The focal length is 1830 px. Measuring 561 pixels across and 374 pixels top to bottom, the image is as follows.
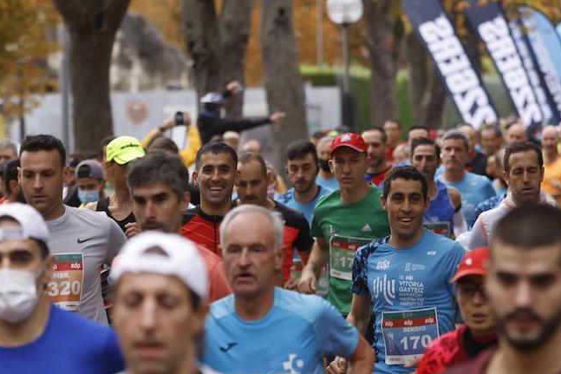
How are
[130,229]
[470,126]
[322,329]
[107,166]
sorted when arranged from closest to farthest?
[322,329]
[130,229]
[107,166]
[470,126]

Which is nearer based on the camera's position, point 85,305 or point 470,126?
point 85,305

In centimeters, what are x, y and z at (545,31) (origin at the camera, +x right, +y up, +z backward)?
(484, 284, -3323)

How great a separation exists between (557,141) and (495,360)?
13549 millimetres

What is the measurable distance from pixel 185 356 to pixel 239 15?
681 inches

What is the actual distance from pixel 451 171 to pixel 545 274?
32.0ft

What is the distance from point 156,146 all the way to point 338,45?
67114mm

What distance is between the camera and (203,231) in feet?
29.7

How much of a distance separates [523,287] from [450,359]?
221 cm

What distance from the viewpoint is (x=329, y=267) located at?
34.2 ft

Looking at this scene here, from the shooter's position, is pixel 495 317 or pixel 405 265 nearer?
pixel 495 317

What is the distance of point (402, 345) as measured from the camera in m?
8.07

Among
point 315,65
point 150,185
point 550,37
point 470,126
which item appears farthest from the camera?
point 315,65

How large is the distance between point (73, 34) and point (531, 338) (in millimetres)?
14963

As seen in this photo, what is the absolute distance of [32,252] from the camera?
16.3 ft

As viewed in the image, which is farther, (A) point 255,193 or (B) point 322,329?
(A) point 255,193

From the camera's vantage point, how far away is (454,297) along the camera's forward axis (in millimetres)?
8087

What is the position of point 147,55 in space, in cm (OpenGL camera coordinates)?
(-466, 461, -6484)

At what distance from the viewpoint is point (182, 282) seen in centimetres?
371

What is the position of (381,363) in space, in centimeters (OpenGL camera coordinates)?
(45, -79, -815)

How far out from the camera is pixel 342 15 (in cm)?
2547

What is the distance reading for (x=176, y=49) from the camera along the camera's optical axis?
67052 millimetres

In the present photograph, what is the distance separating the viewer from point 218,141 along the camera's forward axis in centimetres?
913
